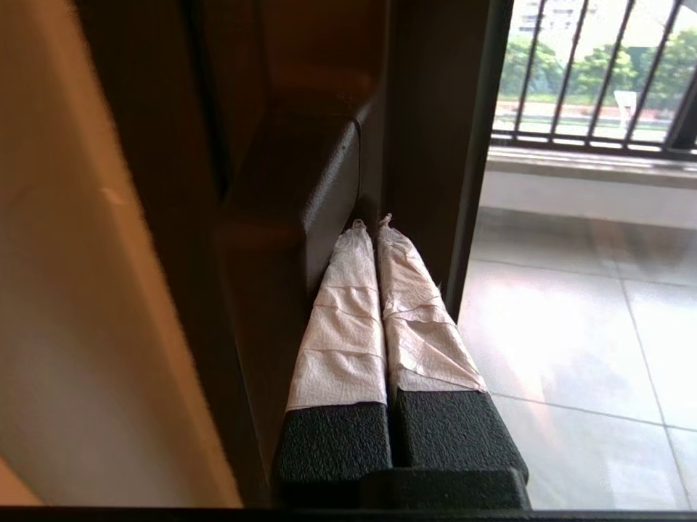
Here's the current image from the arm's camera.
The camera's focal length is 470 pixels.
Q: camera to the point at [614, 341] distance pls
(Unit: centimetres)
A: 146.9
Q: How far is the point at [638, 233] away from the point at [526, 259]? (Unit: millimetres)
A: 414
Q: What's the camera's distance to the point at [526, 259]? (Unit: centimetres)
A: 176.5
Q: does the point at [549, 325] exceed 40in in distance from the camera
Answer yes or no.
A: Yes.
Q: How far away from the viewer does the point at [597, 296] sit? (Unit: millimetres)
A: 1621
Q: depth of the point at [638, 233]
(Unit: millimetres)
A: 1765
